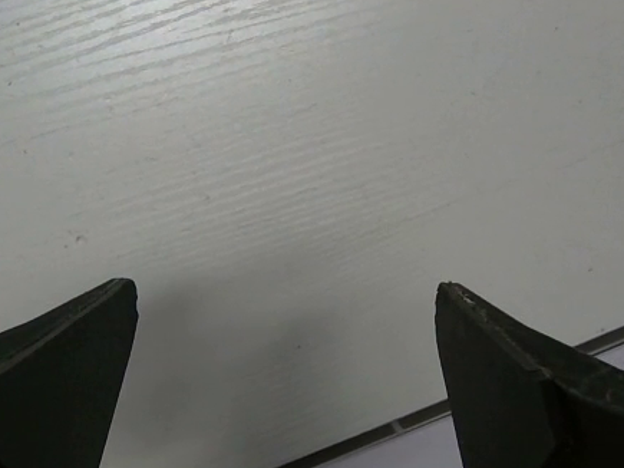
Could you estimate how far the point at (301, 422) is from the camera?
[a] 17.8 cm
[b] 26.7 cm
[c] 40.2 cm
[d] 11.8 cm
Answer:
b
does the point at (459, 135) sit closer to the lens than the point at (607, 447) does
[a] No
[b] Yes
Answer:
a
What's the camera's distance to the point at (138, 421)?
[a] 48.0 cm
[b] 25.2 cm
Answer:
b
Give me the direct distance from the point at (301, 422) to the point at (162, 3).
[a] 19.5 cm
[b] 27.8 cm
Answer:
a
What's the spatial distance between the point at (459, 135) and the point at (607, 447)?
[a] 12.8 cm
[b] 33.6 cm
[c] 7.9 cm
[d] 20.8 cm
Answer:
d
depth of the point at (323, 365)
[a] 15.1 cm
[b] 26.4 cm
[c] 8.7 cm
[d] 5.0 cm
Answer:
b
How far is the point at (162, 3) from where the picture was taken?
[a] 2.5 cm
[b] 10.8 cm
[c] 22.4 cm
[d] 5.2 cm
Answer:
c
